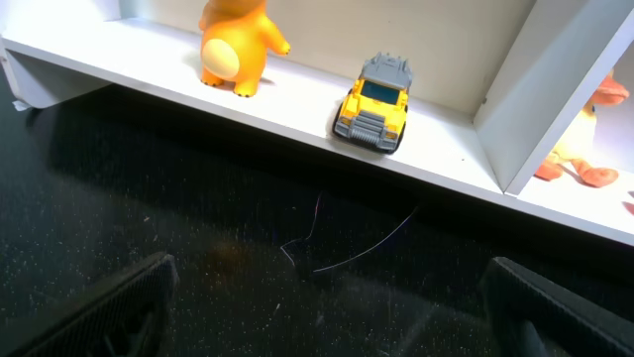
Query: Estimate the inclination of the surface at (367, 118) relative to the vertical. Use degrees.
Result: 46
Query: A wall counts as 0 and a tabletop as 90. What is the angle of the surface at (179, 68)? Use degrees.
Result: 90
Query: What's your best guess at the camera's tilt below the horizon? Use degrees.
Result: 35
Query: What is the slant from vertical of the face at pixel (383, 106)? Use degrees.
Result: 67
